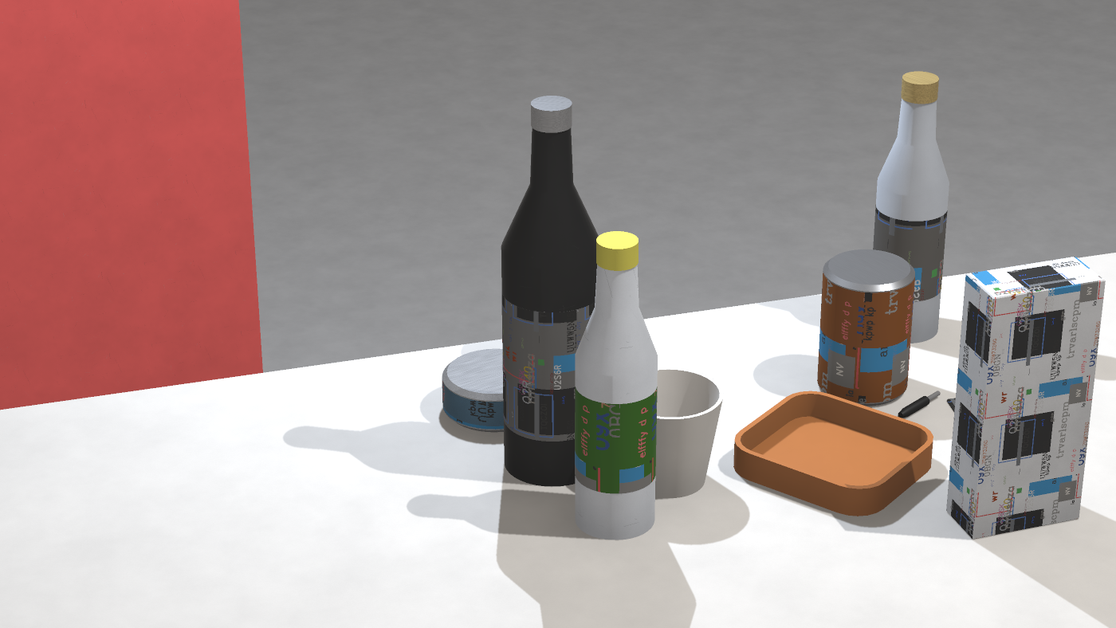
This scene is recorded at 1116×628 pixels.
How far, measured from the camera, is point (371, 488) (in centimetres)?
185.4

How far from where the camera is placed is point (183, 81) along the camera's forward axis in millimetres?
3147

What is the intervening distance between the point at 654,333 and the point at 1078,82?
9.030 feet

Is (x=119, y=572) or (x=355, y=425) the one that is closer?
(x=119, y=572)

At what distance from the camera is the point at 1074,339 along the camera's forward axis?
1.735m

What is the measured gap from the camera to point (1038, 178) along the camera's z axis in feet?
13.870

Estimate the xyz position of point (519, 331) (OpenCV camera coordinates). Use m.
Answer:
(-0.029, 0.013, 1.804)

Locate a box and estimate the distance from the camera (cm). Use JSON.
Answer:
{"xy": [1023, 395], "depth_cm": 174.2}

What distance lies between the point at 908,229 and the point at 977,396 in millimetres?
305

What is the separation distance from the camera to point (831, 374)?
6.446 ft

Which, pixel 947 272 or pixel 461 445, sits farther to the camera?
pixel 947 272

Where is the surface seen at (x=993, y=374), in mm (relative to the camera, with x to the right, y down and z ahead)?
(311, 43, 1724)

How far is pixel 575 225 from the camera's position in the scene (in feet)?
5.824

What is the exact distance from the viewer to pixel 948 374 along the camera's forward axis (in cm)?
201.5

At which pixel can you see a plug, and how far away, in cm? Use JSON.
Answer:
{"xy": [917, 405], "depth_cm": 195.4}

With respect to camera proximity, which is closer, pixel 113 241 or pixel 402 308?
pixel 113 241

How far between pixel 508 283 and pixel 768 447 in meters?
0.261

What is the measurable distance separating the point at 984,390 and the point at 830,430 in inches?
8.59

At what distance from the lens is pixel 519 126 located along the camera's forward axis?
4.447m
